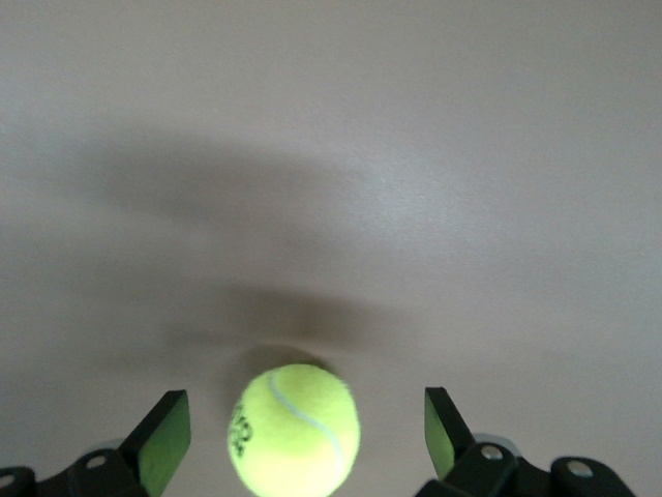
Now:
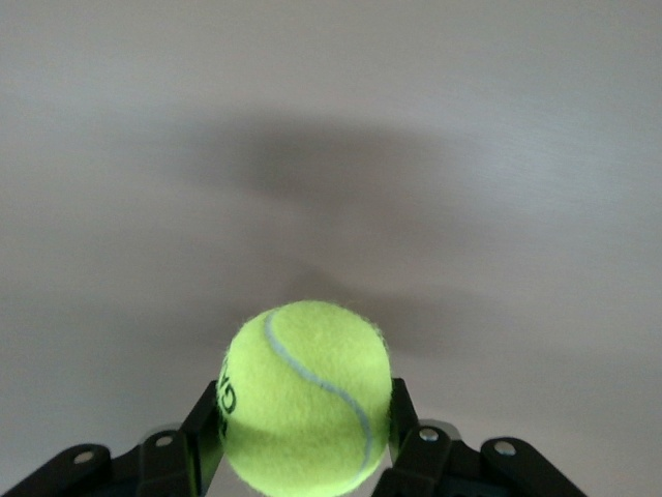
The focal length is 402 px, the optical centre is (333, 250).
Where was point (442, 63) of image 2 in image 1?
[266, 123]
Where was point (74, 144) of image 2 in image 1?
out of view
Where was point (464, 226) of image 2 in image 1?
[286, 262]
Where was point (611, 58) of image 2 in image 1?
[396, 134]
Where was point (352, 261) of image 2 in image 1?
[186, 291]
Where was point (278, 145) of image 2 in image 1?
[116, 182]
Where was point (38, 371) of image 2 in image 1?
out of view
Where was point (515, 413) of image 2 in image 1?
hidden
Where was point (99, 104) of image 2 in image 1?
out of view
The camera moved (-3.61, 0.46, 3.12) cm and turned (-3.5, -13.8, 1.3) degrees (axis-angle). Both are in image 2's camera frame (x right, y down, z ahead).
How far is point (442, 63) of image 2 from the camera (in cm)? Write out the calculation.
Match in image 1: (266, 123)
Lens distortion: small
Without the rotation = (266, 123) rotated by (3.5, 13.8, -1.3) degrees = (360, 97)
Shift in x = 360 - 442 = -82 px
Pixels from centre = 360 - 333 = 27 px
Depth = (focal length * move right - pixels from centre * move ahead) / shift = (402 * (-3.61) - 27 * 3.12) / (-82) = (-1451.22 - 84.24) / (-82) = -1535.46 / (-82) = 18.7 cm
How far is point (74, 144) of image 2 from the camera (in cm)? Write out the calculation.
Match in image 1: out of view, so can't triangulate
Estimated depth ~ 22.4 cm
